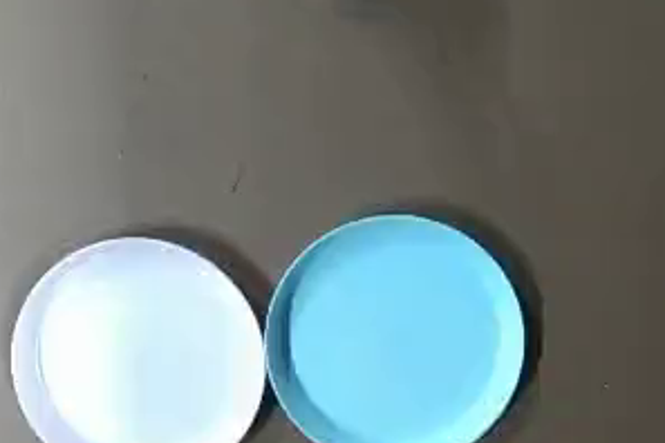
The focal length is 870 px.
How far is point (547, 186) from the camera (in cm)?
61.5
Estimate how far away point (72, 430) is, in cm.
64.6
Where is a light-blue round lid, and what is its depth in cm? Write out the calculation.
Pixel: (397, 318)
Endpoints: (267, 342), (525, 342)
Size in pixels = 525 - 267 = 258 px
Actual size ≈ 18.4 cm
Depth = focal length · actual size / size in pixels = 870 · 18.4 / 258 = 62.0 cm
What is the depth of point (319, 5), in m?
0.606
